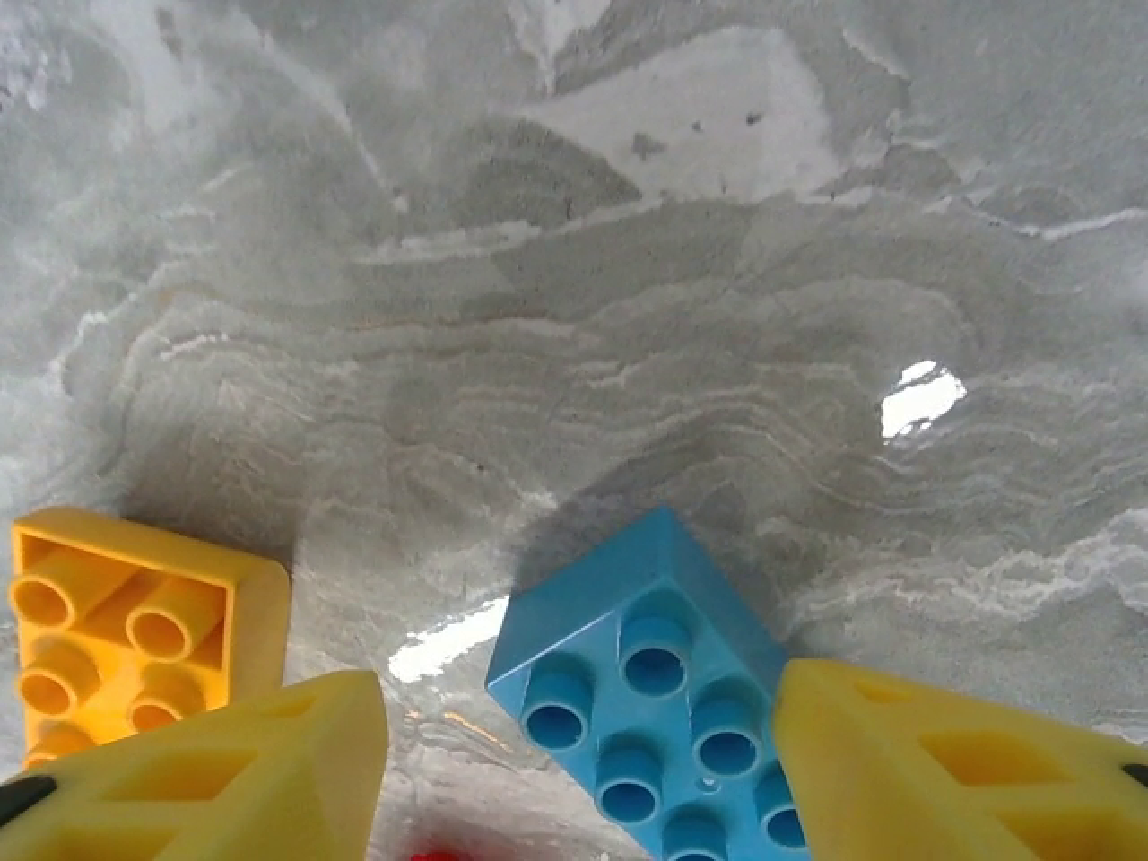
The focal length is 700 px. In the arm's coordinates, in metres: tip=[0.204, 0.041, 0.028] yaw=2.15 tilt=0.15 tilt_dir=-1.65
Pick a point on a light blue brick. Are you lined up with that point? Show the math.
Light blue brick: at (655, 691)
Spot straight below the gripper: (584, 695)
Offset right in the image ≈ 0.009 m
Offset up in the image ≈ 0.003 m
Image right, in the arm's axes = (cos(yaw), sin(yaw)) = (cos(2.15), sin(2.15)) = (-0.547, 0.837)
Image up, in the arm's axes = (-sin(yaw), cos(yaw)) = (-0.837, -0.547)
Move = offset right * image right + offset up * image up = 0.009 * (-0.547, 0.837) + 0.003 * (-0.837, -0.547) = (-0.007, 0.006) m
Target = tip + move = (0.204, 0.041) + (-0.007, 0.006) = (0.197, 0.047) m
Length of the move = sqrt((-0.007)^2 + 0.006^2) = 0.009 m
Lined up (within 0.02 m)? 0.009 < 0.02, so yes
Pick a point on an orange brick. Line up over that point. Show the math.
Orange brick: at (126, 619)
Spot straight below the gripper: (584, 695)
Offset right in the image ≈ -0.066 m
Offset up in the image ≈ 0.007 m
Image right, in the arm's axes = (cos(yaw), sin(yaw)) = (cos(2.15), sin(2.15)) = (-0.547, 0.837)
Image up, in the arm's axes = (-sin(yaw), cos(yaw)) = (-0.837, -0.547)
Move = offset right * image right + offset up * image up = -0.066 * (-0.547, 0.837) + 0.007 * (-0.837, -0.547) = (0.030, -0.059) m
Target = tip + move = (0.204, 0.041) + (0.030, -0.059) = (0.234, -0.018) m
Length of the move = sqrt(0.030^2 + (-0.059)^2) = 0.066 m
Lined up before the move (within 0.02 m)? 0.066 >= 0.02, so no
